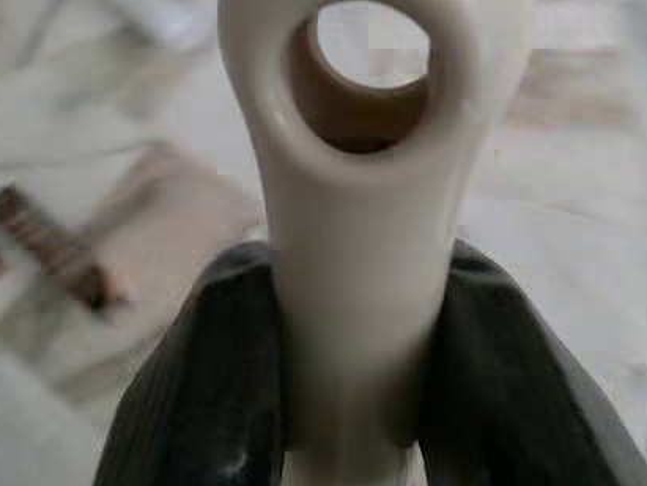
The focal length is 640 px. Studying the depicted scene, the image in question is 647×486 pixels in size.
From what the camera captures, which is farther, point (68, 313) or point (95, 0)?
point (95, 0)

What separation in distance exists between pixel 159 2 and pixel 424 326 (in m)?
0.822

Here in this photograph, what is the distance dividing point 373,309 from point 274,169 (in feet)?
0.059

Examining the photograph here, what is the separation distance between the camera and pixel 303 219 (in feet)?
0.210

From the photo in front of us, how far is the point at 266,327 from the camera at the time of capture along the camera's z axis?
0.222ft

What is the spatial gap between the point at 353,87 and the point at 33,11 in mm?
927

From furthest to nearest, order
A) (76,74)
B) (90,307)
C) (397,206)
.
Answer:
(76,74) > (90,307) > (397,206)

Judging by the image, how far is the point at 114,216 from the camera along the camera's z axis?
767 millimetres

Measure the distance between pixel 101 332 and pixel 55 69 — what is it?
0.357 m

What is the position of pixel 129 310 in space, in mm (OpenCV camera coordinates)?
(-226, 79, 739)

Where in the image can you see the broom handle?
(362, 82)

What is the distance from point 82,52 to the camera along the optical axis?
0.828 meters

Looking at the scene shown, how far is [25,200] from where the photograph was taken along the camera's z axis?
2.414 ft

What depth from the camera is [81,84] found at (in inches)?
32.08

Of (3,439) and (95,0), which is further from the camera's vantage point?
(95,0)

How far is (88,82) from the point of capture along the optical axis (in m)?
0.815

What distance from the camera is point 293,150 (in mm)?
61

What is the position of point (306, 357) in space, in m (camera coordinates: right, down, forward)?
(-0.002, 0.013, 0.073)
